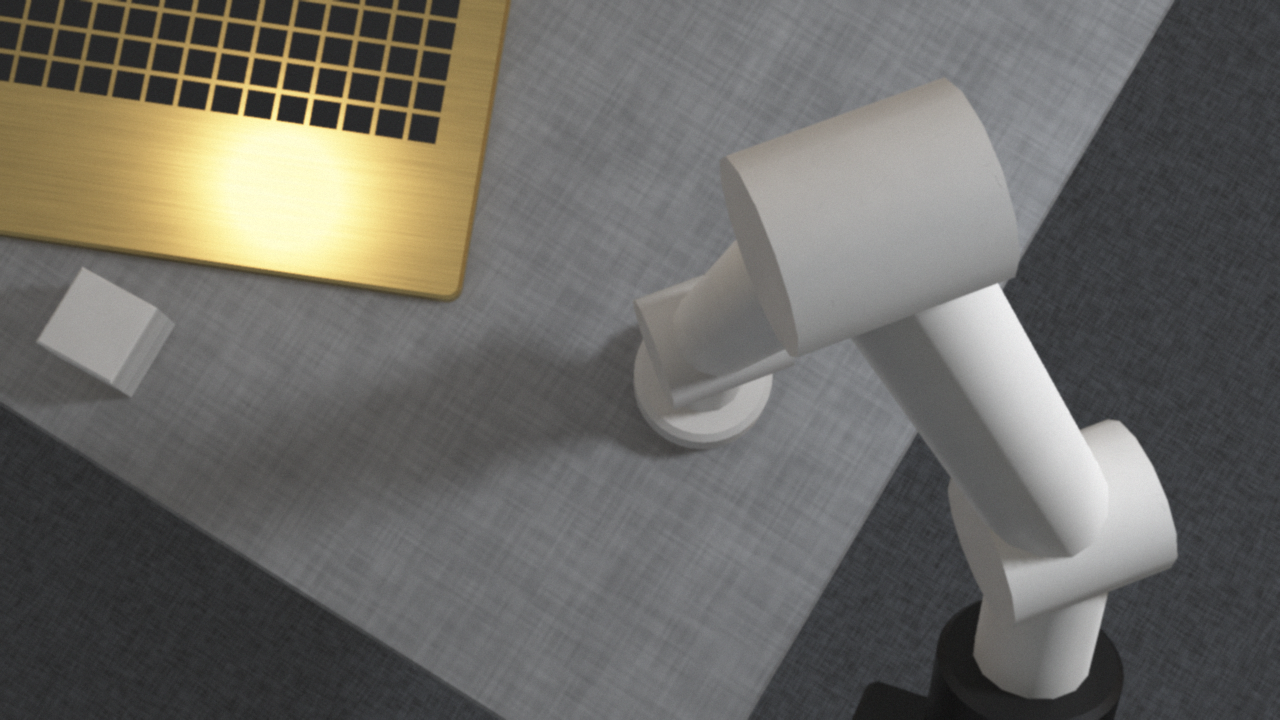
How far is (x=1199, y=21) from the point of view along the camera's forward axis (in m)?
1.891

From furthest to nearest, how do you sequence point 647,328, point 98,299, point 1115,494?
1. point 98,299
2. point 647,328
3. point 1115,494

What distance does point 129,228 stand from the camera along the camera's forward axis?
110.9 cm

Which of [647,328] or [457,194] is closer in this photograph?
[647,328]

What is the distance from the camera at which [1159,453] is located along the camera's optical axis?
1814mm

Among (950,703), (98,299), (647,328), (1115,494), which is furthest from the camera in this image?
(98,299)

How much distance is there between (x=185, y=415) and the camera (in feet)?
3.617

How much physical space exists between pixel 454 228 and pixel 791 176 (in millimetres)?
623

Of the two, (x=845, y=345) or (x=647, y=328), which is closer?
(x=647, y=328)

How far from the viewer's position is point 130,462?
1097 mm

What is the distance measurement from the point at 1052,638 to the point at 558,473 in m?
0.427

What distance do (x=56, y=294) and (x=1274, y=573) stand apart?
3.808ft

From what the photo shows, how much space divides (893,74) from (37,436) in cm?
99.3

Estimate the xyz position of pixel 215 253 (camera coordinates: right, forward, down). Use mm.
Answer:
(-239, 1107, -60)

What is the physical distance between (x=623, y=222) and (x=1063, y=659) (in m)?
0.470

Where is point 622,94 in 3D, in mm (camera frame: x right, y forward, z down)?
(-10, 1139, -154)

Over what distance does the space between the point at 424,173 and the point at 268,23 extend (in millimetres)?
128

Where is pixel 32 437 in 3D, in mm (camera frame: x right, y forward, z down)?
(-558, 1805, 71)

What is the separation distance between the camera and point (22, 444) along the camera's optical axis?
5.919 ft

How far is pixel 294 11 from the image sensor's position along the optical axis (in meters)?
1.134

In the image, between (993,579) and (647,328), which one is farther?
(647,328)

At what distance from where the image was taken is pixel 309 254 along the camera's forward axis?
1108 millimetres

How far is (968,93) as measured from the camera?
114.2 centimetres
